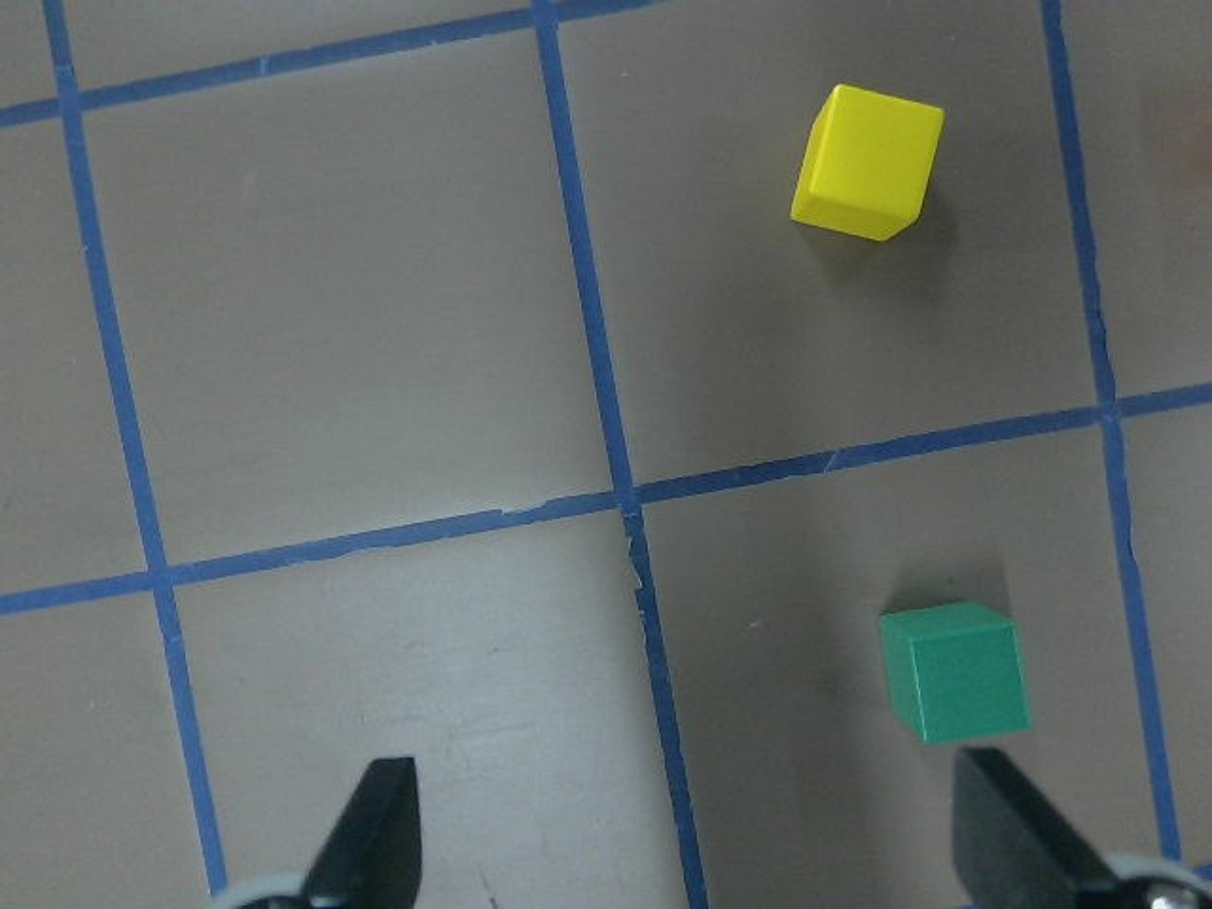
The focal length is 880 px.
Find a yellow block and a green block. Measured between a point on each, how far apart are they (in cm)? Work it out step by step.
Yellow block: at (873, 141), depth ~ 37.8 cm
Green block: at (953, 661), depth ~ 38.4 cm
Gap in the image plane ~ 22.9 cm
Depth gap = 38.4 - 37.8 = 0.6 cm
Distance = sqrt(gap in the image plane**2 + depth gap**2) = sqrt(22.9**2 + 0.6**2) = 22.9 cm
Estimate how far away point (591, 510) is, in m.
0.435
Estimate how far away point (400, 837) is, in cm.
13.4
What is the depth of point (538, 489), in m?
0.434
